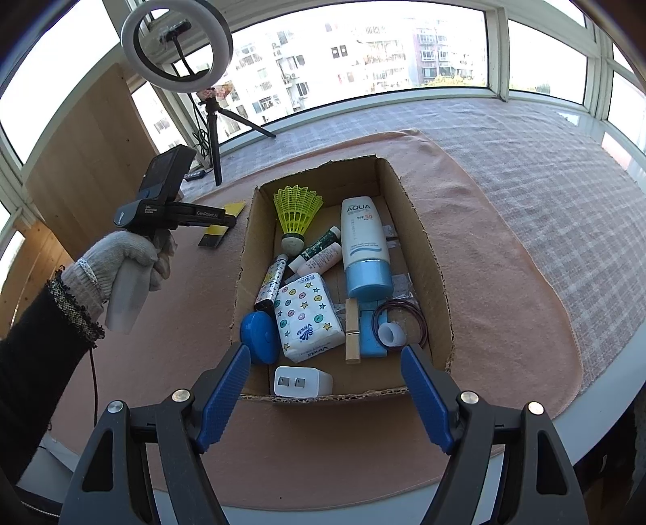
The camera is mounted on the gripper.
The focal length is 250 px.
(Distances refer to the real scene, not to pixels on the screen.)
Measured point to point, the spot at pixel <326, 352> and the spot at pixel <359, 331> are 4.3 cm apart.
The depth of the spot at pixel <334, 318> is 21.1 cm.
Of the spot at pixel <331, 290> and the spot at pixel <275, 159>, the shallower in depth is the spot at pixel <331, 290>.
